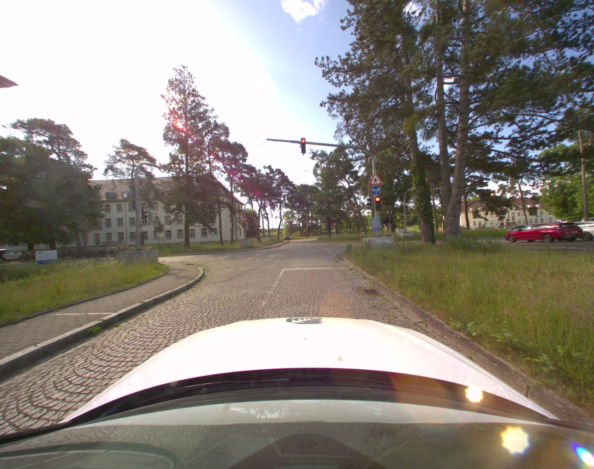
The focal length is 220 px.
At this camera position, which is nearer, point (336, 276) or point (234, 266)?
point (336, 276)

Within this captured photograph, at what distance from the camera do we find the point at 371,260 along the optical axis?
892cm

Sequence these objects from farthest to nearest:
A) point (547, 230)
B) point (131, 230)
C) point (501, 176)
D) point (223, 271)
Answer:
point (131, 230)
point (547, 230)
point (501, 176)
point (223, 271)

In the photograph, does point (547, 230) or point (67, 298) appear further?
point (547, 230)

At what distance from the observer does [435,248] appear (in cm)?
1047

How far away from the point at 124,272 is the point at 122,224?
58993 mm

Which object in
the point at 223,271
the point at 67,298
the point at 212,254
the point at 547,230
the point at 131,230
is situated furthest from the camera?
the point at 131,230

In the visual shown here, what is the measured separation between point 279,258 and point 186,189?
17.3 metres

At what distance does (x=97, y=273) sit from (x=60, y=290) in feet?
8.62

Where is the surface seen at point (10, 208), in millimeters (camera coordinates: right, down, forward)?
(-27711, -2351, 21202)

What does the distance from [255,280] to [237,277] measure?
1349 mm

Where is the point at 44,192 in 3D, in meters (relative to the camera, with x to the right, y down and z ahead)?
(-25.87, -4.08, 22.42)

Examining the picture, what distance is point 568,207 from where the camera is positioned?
74385mm

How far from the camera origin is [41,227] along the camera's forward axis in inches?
901

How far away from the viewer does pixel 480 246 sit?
31.3ft

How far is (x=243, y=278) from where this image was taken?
8.24 meters

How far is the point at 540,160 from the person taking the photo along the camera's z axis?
40.0 ft

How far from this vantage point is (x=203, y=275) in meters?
10.1

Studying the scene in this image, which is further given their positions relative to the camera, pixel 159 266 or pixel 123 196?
pixel 123 196

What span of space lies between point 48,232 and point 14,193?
505 centimetres

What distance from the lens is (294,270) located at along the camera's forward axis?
9345 mm

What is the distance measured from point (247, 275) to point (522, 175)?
19.1 metres

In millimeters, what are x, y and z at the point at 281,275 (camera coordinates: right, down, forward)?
(-730, 1571, 8330)
